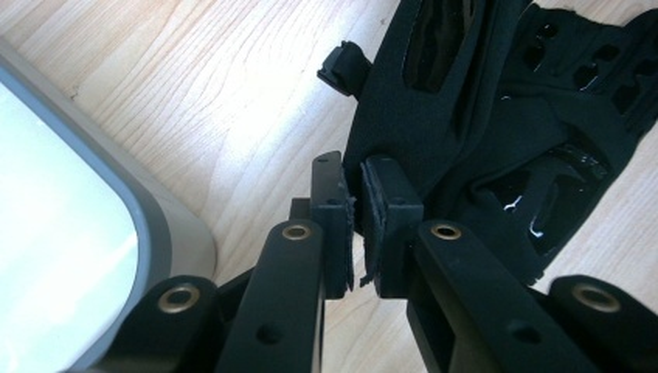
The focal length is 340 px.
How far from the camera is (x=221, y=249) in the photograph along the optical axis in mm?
197

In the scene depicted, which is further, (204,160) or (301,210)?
(204,160)

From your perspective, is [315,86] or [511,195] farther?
[315,86]

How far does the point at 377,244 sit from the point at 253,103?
0.508ft

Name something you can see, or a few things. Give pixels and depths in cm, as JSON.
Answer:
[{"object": "fabric", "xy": [466, 117], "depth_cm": 10.5}]

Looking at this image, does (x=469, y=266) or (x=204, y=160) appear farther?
(x=204, y=160)

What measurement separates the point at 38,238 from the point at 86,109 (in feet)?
0.274

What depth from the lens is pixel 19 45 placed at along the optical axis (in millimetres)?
225

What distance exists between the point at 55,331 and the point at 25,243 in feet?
0.180

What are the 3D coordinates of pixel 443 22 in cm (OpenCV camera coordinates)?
(3.4, -4.8, 9.8)

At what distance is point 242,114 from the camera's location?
8.38 inches

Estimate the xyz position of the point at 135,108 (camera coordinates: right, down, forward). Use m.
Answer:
(-0.123, -0.050, 0.214)

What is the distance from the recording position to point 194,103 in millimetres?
215

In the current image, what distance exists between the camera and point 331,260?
90 millimetres

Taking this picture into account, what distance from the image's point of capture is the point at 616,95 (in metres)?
0.185

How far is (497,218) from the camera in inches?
6.89

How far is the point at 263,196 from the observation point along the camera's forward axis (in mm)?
202

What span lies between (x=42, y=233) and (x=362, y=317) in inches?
7.56
